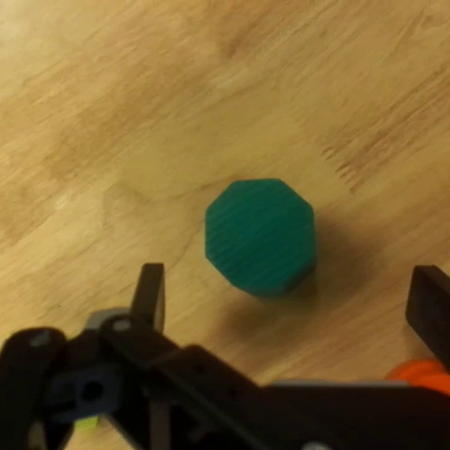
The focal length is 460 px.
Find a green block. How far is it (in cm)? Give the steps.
Pixel: (260, 236)
Opposite edges: (223, 276), (300, 195)
Size in pixels = sqrt((300 - 223)^2 + (276 - 195)^2) = 112 px
Physical size ≈ 4.0 cm
Distance = focal length * physical size / size in pixels = 460 * 4.0 / 112 = 16.4 cm
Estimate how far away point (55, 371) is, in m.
0.098
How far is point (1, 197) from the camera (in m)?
0.231
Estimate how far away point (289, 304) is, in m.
0.183
